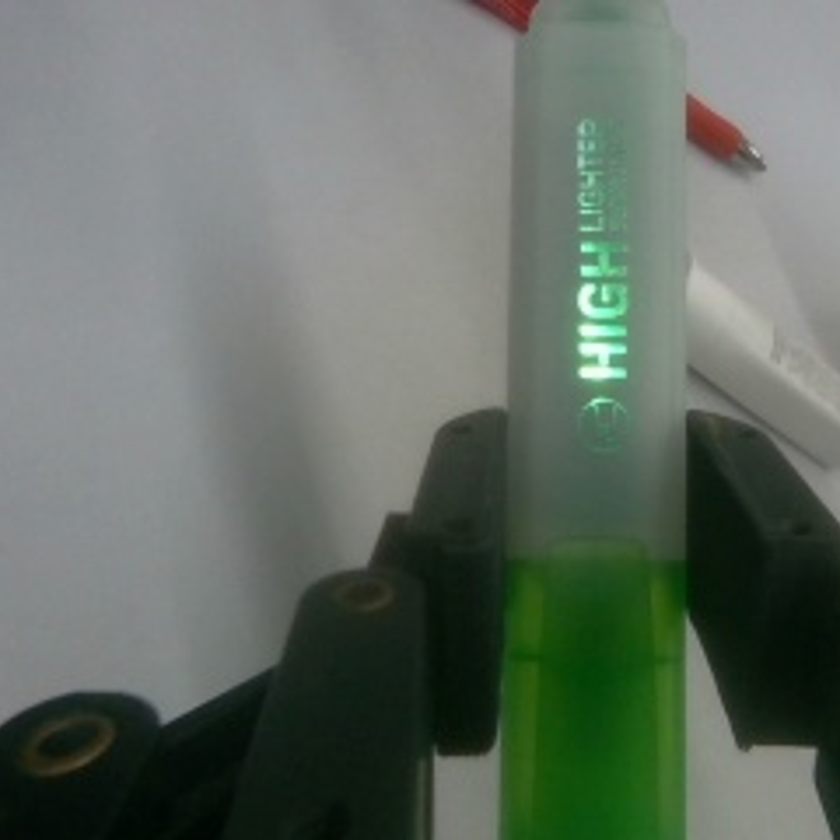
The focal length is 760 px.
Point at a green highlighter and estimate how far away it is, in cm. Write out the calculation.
Pixel: (593, 691)
Endpoints: (512, 419), (680, 419)
Size in the image = 680 - 512 = 168 px
Physical size ≈ 1.8 cm
Distance = focal length * physical size / size in the image = 760 * 1.8 / 168 = 8.1 cm
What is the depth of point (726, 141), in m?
0.27
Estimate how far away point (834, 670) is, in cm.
6.8
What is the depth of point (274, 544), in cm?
14.6
